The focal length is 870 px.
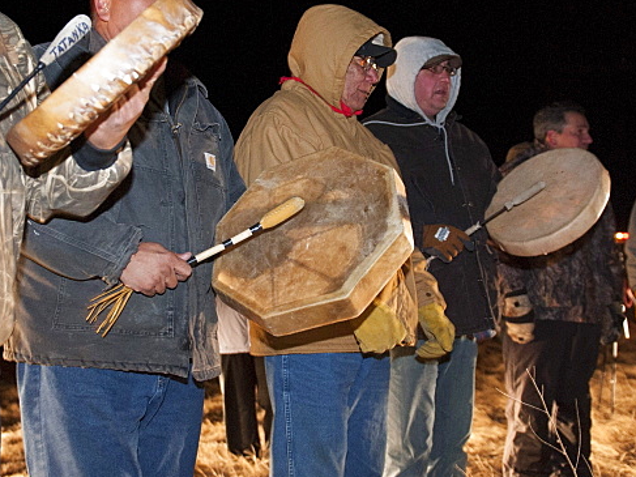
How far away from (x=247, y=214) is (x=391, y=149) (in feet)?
5.14

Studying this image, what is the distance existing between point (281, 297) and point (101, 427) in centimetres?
65

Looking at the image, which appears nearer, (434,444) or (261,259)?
(261,259)

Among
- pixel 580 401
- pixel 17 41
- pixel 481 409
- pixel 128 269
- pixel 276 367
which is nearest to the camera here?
pixel 17 41

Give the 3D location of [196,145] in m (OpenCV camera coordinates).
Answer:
(-0.41, -0.31, 2.88)

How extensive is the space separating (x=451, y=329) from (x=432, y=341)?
4.3 inches

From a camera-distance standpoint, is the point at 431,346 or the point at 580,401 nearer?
the point at 431,346

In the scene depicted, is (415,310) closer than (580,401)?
Yes

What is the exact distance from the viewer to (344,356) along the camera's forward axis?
122 inches

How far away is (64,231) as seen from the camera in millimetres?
2408

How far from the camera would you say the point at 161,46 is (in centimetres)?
166

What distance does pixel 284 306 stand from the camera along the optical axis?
260 centimetres

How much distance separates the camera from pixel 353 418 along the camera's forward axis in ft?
10.7

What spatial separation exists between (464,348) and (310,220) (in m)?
1.75

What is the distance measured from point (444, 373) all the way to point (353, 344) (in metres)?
1.38

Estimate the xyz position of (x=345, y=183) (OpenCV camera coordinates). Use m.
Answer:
(0.09, -0.18, 2.89)

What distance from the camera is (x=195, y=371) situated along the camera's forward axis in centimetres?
259

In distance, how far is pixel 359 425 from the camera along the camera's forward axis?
3279 millimetres

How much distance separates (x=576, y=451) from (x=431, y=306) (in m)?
1.70

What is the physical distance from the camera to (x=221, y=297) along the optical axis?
9.91 feet

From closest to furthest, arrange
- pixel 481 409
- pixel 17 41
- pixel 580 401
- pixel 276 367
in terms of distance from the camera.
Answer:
1. pixel 17 41
2. pixel 276 367
3. pixel 580 401
4. pixel 481 409

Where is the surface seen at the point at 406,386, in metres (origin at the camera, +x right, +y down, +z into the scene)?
(0.40, 0.67, 4.04)

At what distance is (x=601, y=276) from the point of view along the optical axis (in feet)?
16.2
